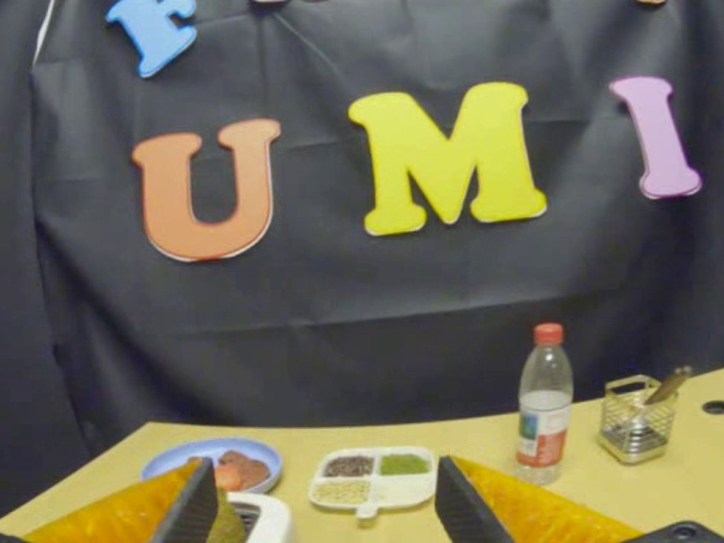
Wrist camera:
> Could you estimate how far the divided dish @ (371,481) is from the camera?
[A] 53 cm [B] 32 cm
[A] 53 cm
> Find the depth of the bottle @ (545,404).
[A] 9 cm [B] 48 cm [C] 27 cm [D] 15 cm
[B] 48 cm
> Estimate how far from the lens the point at (417,136) is.
[A] 47 cm [B] 86 cm
[B] 86 cm
